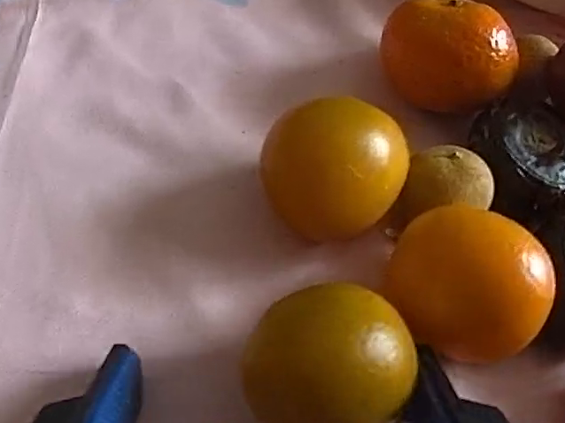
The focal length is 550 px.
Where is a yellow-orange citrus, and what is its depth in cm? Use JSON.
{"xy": [328, 366], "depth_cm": 9.7}
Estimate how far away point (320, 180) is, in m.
0.127
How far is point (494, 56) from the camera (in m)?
0.151
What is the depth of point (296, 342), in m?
0.100
